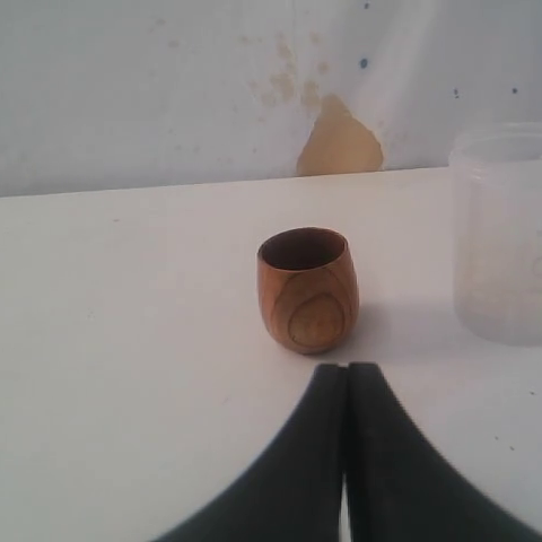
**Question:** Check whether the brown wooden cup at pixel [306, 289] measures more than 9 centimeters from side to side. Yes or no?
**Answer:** no

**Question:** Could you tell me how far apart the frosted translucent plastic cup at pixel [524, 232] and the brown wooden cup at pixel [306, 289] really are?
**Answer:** About 14.7 centimeters, straight-line.

